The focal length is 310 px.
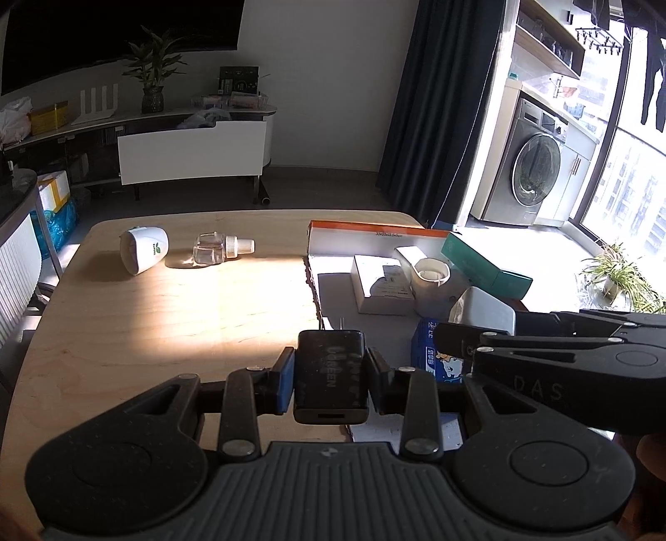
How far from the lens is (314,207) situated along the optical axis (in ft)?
4.709

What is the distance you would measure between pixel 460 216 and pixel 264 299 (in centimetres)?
130.0

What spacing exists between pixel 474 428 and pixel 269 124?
1.381 meters

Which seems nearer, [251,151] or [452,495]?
[452,495]

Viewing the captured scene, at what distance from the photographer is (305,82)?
1338mm

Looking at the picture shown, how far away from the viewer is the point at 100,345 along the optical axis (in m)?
0.237

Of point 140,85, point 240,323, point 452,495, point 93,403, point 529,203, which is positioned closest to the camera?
point 452,495

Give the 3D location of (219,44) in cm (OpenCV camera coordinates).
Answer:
(-52.5, -112.3, 105.8)

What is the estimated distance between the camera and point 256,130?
1.059 meters

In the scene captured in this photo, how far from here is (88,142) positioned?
3.300 feet

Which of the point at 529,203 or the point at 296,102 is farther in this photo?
the point at 529,203

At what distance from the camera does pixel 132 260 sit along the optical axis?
30.4 centimetres

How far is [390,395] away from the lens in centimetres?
10.3

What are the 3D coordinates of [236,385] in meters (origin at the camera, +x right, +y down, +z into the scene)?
(-0.030, 0.032, 0.092)

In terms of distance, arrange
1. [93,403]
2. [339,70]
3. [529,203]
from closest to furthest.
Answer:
[93,403], [339,70], [529,203]

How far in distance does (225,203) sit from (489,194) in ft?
4.698

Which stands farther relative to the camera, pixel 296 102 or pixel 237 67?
pixel 296 102

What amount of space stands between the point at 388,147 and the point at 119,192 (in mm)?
1472

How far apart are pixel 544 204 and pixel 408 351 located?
2.204 meters

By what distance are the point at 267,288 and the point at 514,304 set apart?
29.0 centimetres

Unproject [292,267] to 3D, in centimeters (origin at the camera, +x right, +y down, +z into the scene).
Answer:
(-4.9, -2.1, 38.4)

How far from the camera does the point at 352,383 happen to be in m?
0.133

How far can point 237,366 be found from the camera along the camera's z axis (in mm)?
256
